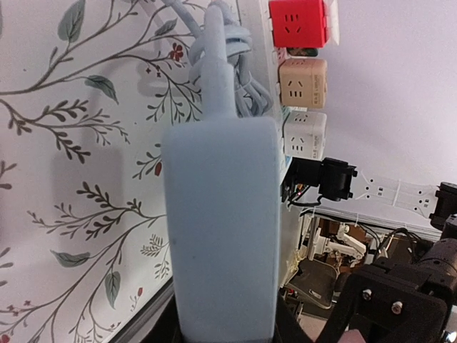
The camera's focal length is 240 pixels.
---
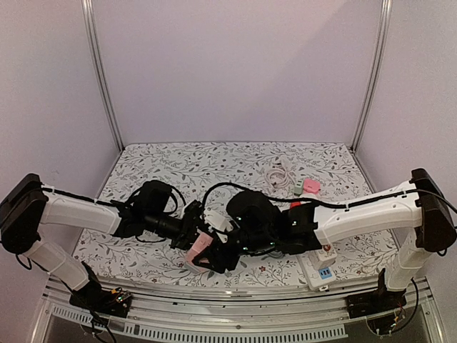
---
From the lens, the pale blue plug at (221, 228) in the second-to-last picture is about 5.3 centimeters away.
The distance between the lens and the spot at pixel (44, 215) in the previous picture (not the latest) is 10.3 centimeters.
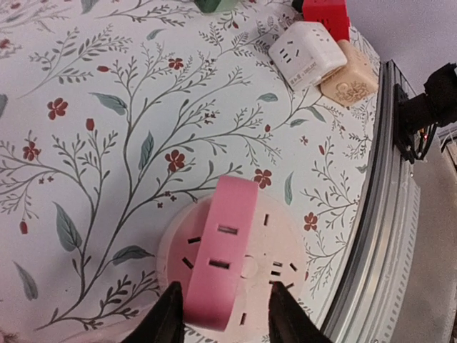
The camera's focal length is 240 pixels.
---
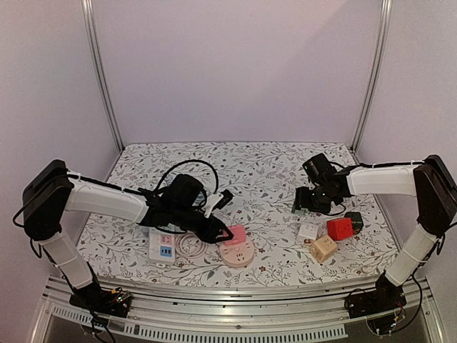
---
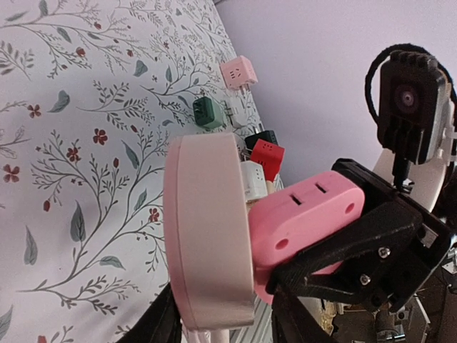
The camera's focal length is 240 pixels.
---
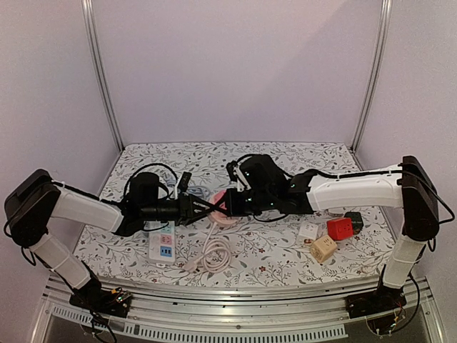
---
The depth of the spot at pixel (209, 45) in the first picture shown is 6.7 centimeters.
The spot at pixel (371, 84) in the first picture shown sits 57.1 centimeters from the camera.
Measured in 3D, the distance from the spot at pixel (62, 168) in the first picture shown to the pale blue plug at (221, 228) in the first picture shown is 10.5 centimeters.
